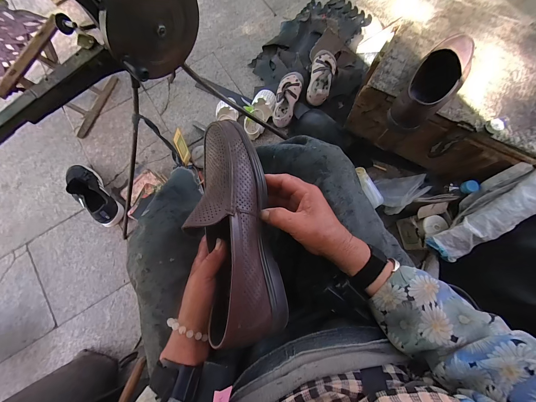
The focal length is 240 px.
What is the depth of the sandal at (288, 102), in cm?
79.1
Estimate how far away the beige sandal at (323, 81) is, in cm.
79.4
